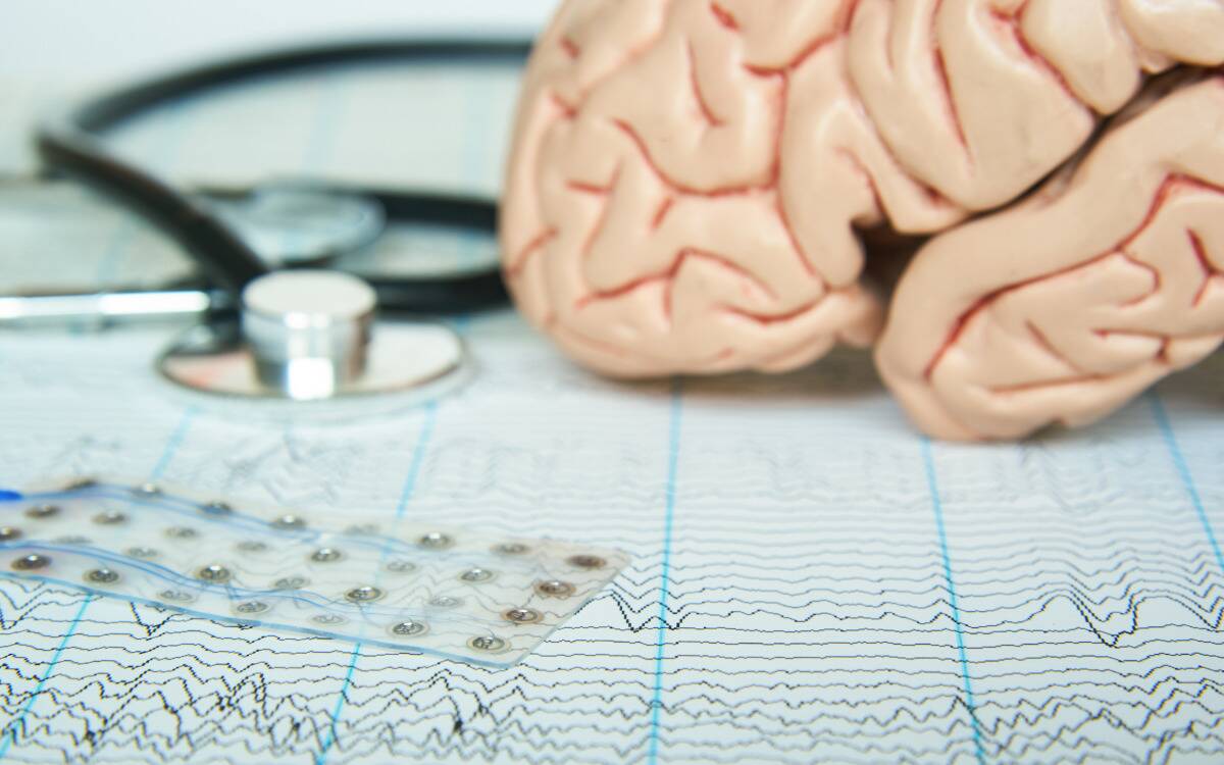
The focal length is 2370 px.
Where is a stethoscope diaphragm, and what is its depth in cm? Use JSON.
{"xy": [316, 351], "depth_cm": 34.3}
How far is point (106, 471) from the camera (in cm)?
32.1
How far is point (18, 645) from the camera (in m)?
0.282
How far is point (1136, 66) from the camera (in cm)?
30.2
